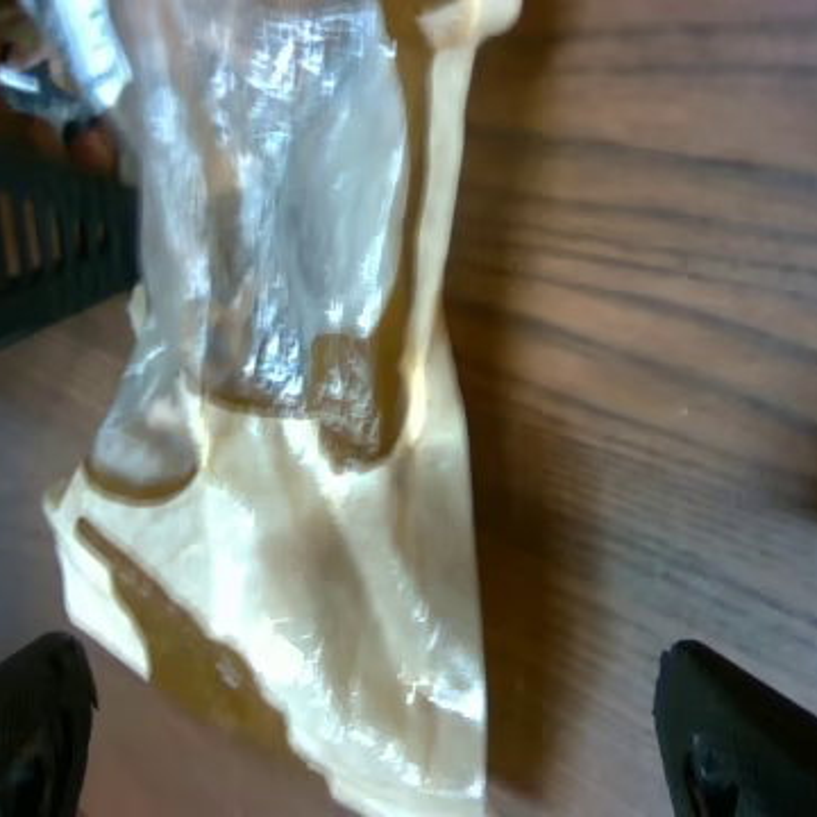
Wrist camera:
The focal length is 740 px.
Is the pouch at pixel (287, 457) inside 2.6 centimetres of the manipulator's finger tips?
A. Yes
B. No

B.

